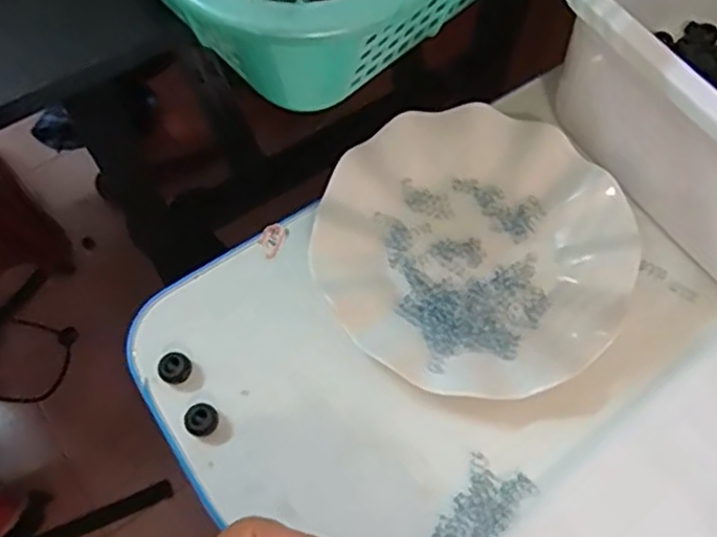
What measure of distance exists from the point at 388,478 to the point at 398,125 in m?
0.214

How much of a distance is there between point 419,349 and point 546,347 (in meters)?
0.073

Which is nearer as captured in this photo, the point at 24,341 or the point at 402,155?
the point at 402,155

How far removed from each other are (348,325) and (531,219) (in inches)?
5.41

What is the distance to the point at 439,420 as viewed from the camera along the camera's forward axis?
386mm

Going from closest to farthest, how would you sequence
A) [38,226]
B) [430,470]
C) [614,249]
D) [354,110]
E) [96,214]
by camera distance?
[430,470]
[614,249]
[354,110]
[38,226]
[96,214]

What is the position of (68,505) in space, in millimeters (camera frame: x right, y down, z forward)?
(-408, 333, 970)

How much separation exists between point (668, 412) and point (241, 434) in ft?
0.787

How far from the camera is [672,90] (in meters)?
0.338

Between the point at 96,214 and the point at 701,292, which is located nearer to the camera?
the point at 701,292

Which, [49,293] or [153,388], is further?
[49,293]

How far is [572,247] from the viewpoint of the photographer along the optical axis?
421mm

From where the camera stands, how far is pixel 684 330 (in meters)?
0.412

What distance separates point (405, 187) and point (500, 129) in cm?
7.3

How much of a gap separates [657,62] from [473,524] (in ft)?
0.826

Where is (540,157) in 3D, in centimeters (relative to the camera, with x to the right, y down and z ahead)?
(11.5, -7.0, 43.9)

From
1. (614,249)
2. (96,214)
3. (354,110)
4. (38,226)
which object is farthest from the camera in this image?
(96,214)

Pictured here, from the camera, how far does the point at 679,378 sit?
0.400 m

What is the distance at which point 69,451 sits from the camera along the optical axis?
1.012 metres

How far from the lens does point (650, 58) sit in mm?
344

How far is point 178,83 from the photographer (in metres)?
0.518

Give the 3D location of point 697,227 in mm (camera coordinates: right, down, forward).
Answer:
(197, -24, 405)

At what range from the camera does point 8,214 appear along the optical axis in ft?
3.168
